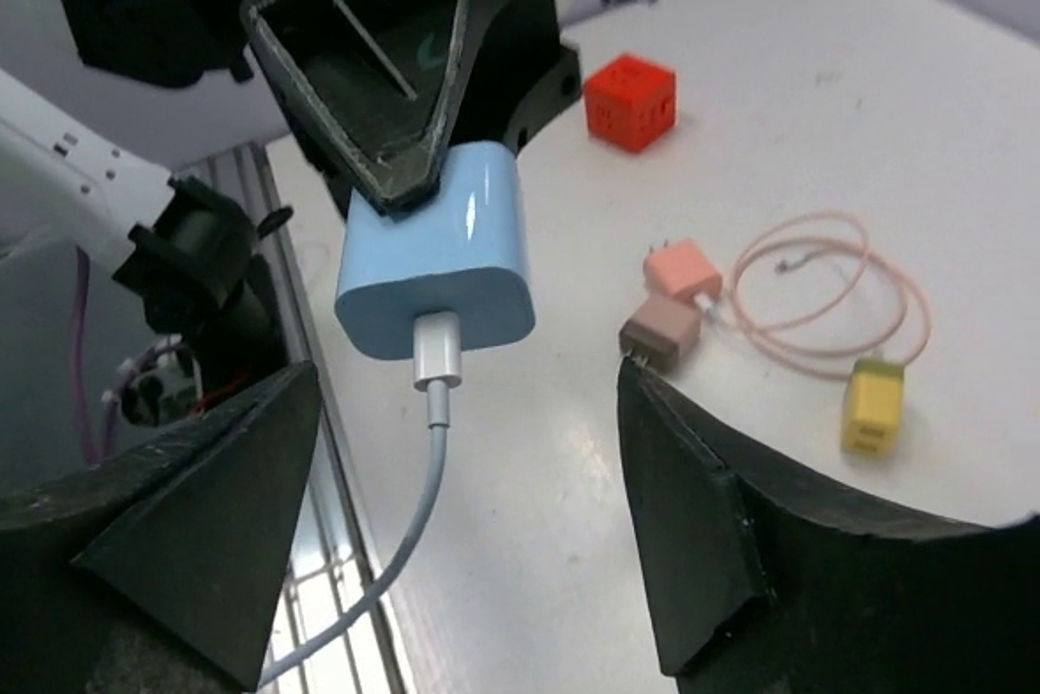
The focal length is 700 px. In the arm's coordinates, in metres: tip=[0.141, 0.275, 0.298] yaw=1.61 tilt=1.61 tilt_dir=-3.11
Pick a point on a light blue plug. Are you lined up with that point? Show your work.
Light blue plug: pixel (449, 256)
Spot straight below the gripper: (464, 379)
Gap right in the picture ≈ 0.001 m
Gap up in the picture ≈ 0.018 m
Picture right, in the arm's axes = (cos(yaw), sin(yaw)) = (cos(1.61), sin(1.61)) = (-0.039, 0.999)
Picture up, in the arm's axes = (-sin(yaw), cos(yaw)) = (-0.999, -0.039)
Move = gap right · picture right + gap up · picture up = 0.001 · (-0.039, 0.999) + 0.018 · (-0.999, -0.039) = (-0.018, 0.000) m
Target = tip + move = (0.141, 0.275) + (-0.018, 0.000) = (0.123, 0.275) m
Length of the move = √((-0.018)² + 0.000²) = 0.018 m
Lined up (within 0.02 m)? 0.018 < 0.02, so yes
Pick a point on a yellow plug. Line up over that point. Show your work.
Yellow plug: pixel (873, 398)
Spot straight below the gripper: (464, 379)
Gap right in the picture ≈ 0.176 m
Gap up in the picture ≈ 0.137 m, ignoring height (the point only appears below the landing spot because of the viewpoint)
Picture right, in the arm's axes = (cos(yaw), sin(yaw)) = (cos(1.61), sin(1.61)) = (-0.039, 0.999)
Picture up, in the arm's axes = (-sin(yaw), cos(yaw)) = (-0.999, -0.039)
Move = gap right · picture right + gap up · picture up = 0.176 · (-0.039, 0.999) + 0.137 · (-0.999, -0.039) = (-0.144, 0.170) m
Target = tip + move = (0.141, 0.275) + (-0.144, 0.170) = (-0.003, 0.445) m
Length of the move = √((-0.144)² + 0.170²) = 0.223 m
Lined up to begin with (within 0.02 m)? 0.223 ≥ 0.02, so no
